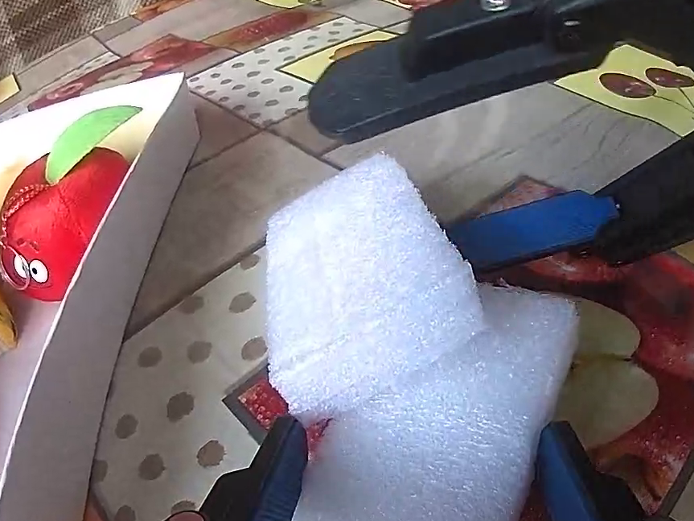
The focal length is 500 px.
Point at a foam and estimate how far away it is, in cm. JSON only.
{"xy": [418, 399], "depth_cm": 11.2}
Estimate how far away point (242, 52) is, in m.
0.335
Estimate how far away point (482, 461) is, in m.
0.104
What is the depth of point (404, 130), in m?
0.249
